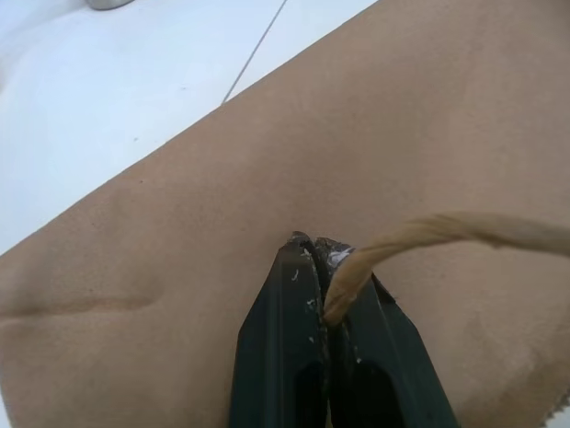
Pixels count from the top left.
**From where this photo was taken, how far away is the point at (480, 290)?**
In this image, the depth of the point at (480, 290) is roughly 95 millimeters.

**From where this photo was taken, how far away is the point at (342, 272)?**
In this image, the depth of the point at (342, 272) is roughly 71 millimeters.

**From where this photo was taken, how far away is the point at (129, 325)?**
In this image, the depth of the point at (129, 325) is roughly 91 millimeters.

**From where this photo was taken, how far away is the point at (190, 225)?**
In this image, the depth of the point at (190, 225) is roughly 107 millimeters.

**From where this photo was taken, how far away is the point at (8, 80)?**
In this image, the depth of the point at (8, 80) is roughly 345 millimeters.

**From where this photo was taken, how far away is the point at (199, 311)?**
In this image, the depth of the point at (199, 311) is roughly 93 millimeters.

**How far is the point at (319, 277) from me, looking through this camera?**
Along the camera's viewing axis, the point at (319, 277) is 74 millimeters out.

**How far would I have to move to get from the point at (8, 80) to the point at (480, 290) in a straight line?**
The actual distance between the point at (8, 80) and the point at (480, 290) is close to 431 millimeters.

